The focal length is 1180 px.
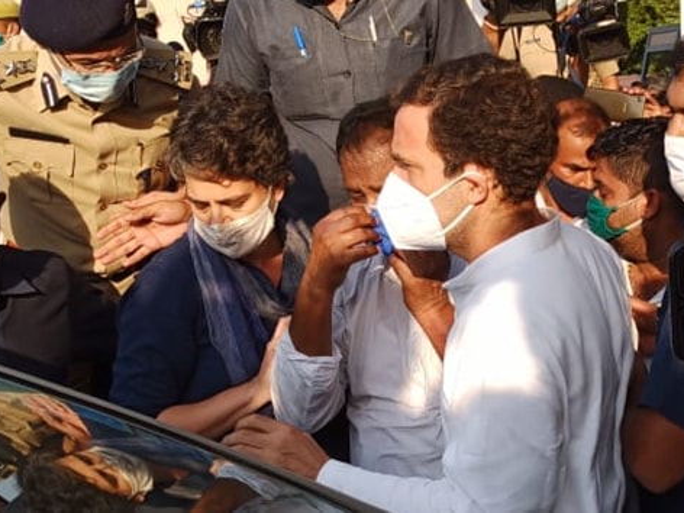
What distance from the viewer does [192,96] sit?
9.97 ft

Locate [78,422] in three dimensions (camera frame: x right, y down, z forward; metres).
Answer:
(-0.42, 0.26, 1.86)

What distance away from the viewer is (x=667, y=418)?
2.24 meters

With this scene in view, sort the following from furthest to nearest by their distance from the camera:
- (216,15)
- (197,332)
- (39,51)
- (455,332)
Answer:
(216,15) > (39,51) > (197,332) > (455,332)

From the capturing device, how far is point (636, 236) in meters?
3.14

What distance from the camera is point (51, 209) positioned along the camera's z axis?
346cm

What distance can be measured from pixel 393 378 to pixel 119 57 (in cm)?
140

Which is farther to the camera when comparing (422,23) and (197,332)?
(422,23)

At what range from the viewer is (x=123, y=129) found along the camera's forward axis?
3.49m

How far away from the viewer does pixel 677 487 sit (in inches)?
96.4

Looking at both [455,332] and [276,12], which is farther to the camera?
[276,12]

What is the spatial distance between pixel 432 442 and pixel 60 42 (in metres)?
1.57

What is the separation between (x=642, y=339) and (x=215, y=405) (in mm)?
1055

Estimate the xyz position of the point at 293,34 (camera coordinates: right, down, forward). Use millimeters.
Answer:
(-154, -708, 3753)

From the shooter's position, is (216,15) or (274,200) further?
(216,15)

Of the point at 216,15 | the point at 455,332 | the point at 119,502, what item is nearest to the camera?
the point at 119,502

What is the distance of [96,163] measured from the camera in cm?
343

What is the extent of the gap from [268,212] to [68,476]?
1.27 metres

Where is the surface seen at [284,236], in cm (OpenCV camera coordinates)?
(-14, -5, 296)

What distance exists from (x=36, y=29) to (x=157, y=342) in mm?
1118

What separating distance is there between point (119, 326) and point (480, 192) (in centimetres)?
101

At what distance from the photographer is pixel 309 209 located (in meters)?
3.65

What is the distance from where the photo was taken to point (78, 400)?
194 centimetres
